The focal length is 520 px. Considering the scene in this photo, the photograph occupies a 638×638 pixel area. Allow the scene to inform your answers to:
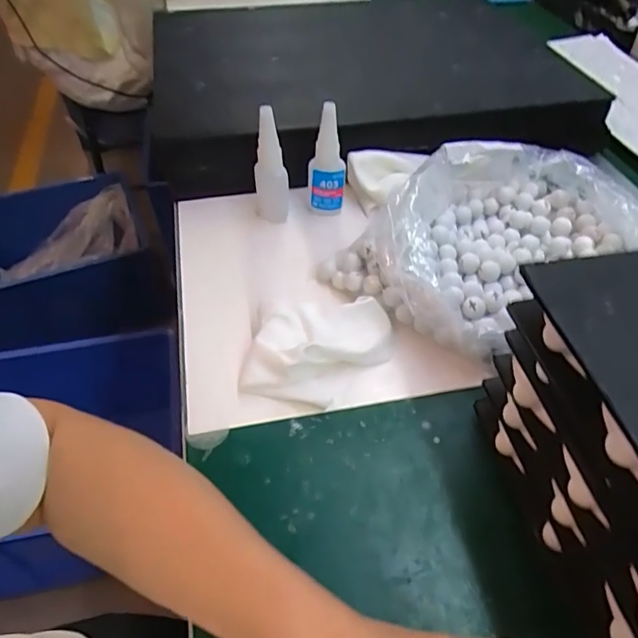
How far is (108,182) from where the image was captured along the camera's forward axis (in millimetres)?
1472

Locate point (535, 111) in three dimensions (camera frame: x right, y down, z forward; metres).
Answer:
(0.228, -0.219, 0.548)

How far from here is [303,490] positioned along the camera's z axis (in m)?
0.327

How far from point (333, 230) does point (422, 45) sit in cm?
43.8

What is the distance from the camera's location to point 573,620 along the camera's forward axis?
271 mm

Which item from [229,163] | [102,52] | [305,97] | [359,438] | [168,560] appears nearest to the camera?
[168,560]

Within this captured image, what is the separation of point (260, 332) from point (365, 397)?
8.9 centimetres

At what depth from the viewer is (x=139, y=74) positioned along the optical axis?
1.098 meters

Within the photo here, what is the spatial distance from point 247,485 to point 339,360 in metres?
0.109

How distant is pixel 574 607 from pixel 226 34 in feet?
2.223

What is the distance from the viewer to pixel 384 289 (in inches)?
16.06

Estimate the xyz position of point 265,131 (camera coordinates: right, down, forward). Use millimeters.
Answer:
(-45, -157, 438)

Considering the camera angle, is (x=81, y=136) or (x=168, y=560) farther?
(x=81, y=136)

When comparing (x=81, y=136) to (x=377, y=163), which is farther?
(x=81, y=136)

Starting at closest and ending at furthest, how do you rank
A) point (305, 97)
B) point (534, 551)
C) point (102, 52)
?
point (534, 551) → point (305, 97) → point (102, 52)

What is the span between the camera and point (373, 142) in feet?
1.669

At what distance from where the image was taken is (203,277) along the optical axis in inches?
23.75

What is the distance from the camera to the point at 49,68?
50.98 inches

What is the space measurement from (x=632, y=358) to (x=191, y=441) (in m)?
0.259

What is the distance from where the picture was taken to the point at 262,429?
0.355m

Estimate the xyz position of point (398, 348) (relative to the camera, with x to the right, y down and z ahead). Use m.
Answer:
(0.062, 0.023, 0.404)

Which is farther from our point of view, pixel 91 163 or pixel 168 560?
pixel 91 163

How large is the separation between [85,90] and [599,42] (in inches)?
44.23
